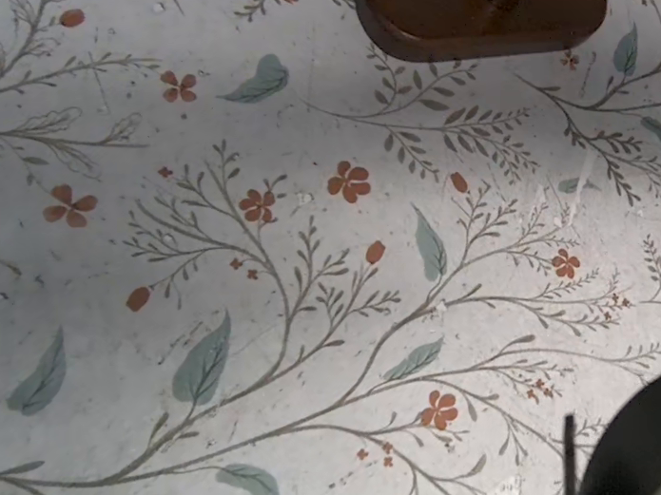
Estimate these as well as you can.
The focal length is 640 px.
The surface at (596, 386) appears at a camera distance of 27.6 centimeters.
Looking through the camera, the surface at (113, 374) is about 25.0 centimeters away.
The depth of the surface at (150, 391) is 25.0 centimeters.
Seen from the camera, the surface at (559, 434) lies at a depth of 26.8 centimeters.
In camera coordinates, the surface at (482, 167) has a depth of 28.7 centimeters.
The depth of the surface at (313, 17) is 28.7 centimeters.
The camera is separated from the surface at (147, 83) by 27.1 centimeters.
